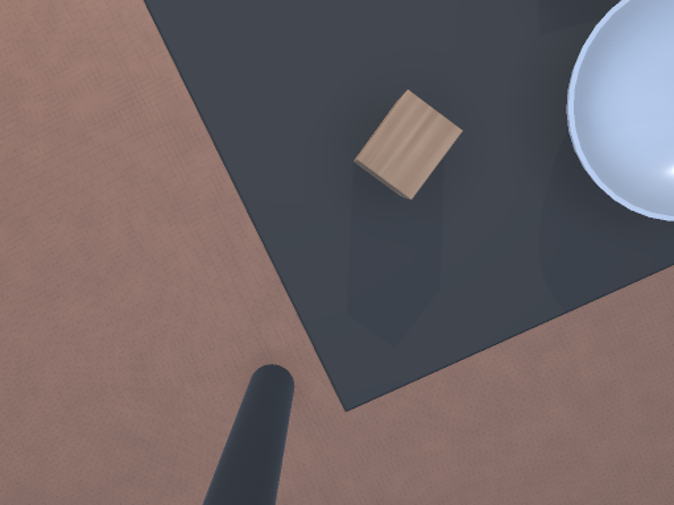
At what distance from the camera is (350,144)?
1.379 feet

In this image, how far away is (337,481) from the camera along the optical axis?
4.219ft

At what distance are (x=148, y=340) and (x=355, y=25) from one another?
97.3 centimetres

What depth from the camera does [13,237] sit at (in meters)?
1.216

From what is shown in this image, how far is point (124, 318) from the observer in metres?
1.238

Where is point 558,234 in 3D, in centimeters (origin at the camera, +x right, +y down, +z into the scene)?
(14.8, -1.2, 42.9)

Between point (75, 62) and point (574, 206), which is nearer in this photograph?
point (574, 206)

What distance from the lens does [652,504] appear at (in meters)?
1.299

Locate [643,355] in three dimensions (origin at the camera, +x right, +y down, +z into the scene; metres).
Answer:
(0.599, 0.202, 1.259)

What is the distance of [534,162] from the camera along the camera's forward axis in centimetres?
42.3

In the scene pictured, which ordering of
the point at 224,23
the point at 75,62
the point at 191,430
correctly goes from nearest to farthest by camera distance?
the point at 224,23, the point at 75,62, the point at 191,430

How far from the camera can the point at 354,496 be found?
129.0cm

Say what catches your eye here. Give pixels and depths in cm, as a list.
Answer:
- block [408,145]: 36.3 cm
- bowl [664,99]: 41.5 cm

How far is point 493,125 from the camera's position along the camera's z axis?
1.378 ft

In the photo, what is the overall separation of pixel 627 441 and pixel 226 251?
88.2 centimetres

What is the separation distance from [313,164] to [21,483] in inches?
46.87

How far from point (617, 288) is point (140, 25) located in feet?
3.353
